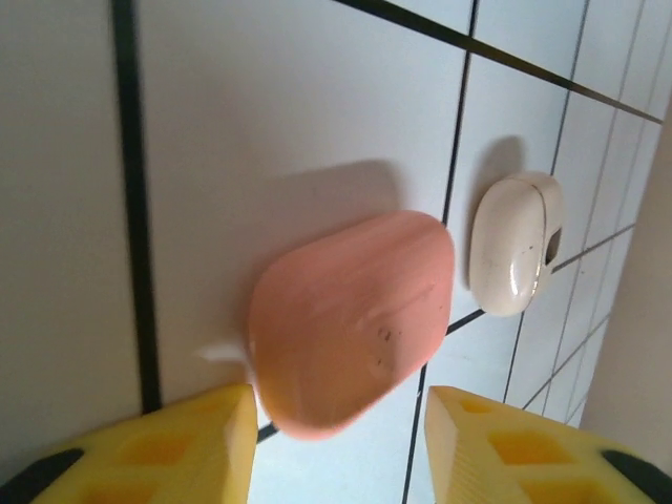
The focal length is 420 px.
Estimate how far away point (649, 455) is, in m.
0.506
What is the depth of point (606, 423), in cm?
53.2
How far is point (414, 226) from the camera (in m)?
0.097
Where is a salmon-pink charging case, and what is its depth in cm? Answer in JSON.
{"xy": [351, 309], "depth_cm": 7.9}
